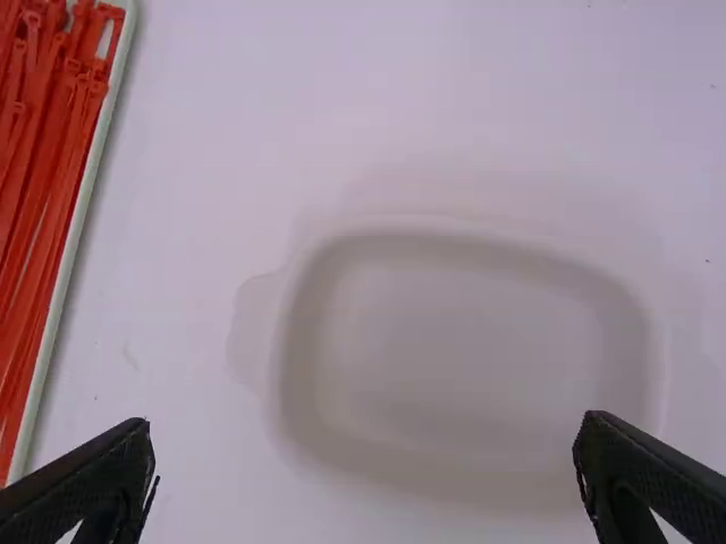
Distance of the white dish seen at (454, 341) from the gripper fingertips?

approx 174 mm

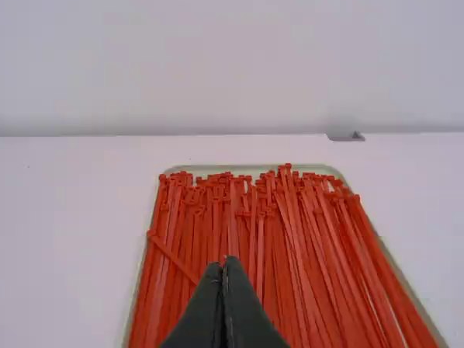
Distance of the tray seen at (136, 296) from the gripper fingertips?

approx 223 mm

